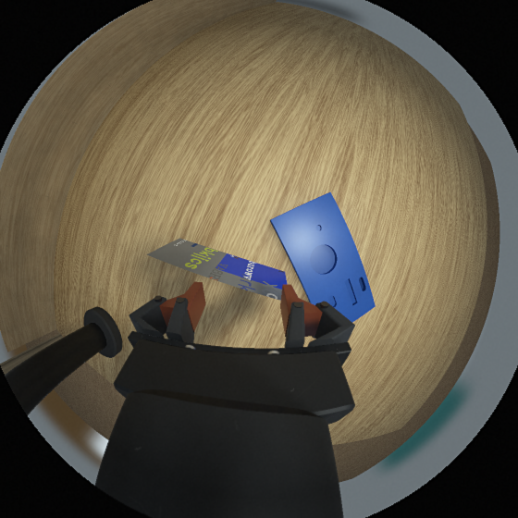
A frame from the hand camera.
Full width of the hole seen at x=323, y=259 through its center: 0.035 metres
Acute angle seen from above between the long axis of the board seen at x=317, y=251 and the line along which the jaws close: 62°
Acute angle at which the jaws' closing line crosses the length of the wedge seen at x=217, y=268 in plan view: 16°
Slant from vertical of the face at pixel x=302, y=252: 90°
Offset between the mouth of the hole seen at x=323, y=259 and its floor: 0.006 metres
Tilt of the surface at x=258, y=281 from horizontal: 74°
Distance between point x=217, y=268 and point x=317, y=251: 0.115 metres
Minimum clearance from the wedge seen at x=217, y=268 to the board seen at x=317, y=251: 0.011 metres
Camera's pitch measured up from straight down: 4°
